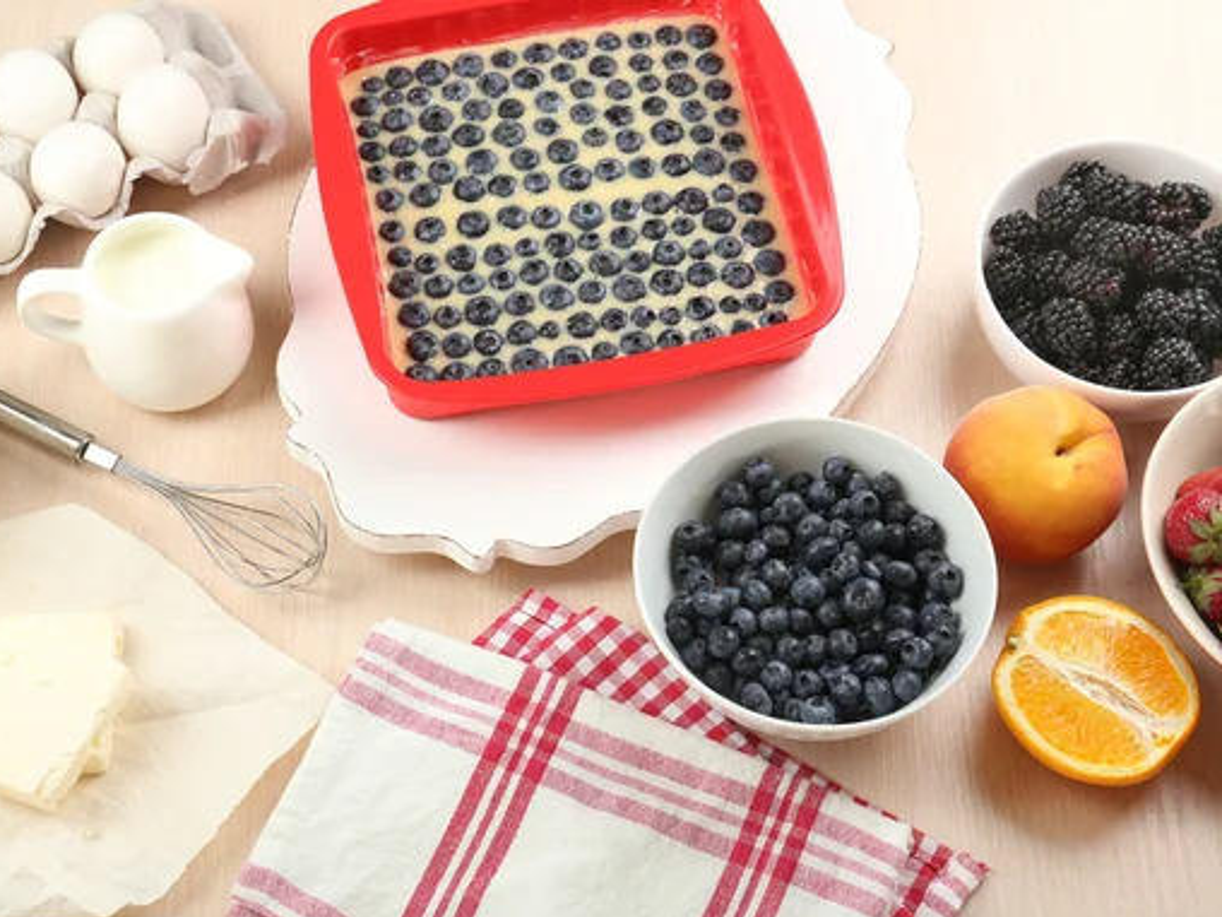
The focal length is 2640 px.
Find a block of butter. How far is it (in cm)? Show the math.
Pixel: (42, 706)
Edges: (1, 793), (85, 614)
Span in the image = sqrt((85 - 1)**2 + (793 - 614)**2) = 198 px
Real span ~ 7.5 cm
Distance from the camera = focal length * real span / span in the image = 2640 * 7.5 / 198 = 100.0 cm
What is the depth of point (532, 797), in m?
0.999
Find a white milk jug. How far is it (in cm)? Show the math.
Pixel: (152, 311)
Edges: (25, 277), (253, 338)
Span in the image = sqrt((253 - 25)**2 + (338 - 277)**2) = 236 px
Real span ~ 9.5 cm
Distance from the camera = focal length * real span / span in the image = 2640 * 9.5 / 236 = 106.3 cm
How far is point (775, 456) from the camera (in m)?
1.024
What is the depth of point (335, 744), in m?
1.007
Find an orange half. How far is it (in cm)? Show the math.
Pixel: (1095, 689)
Edges: (1006, 639), (1184, 742)
Span in the image = sqrt((1184 - 1006)**2 + (742 - 639)**2) = 206 px
Real span ~ 7.7 cm
Distance from the camera = focal length * real span / span in the image = 2640 * 7.7 / 206 = 98.7 cm
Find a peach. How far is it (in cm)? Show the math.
Pixel: (1040, 472)
Edges: (980, 405), (1098, 537)
Span in the image = sqrt((1098 - 980)**2 + (537 - 405)**2) = 177 px
Real span ~ 6.8 cm
Distance from the camera = focal length * real span / span in the image = 2640 * 6.8 / 177 = 101.4 cm
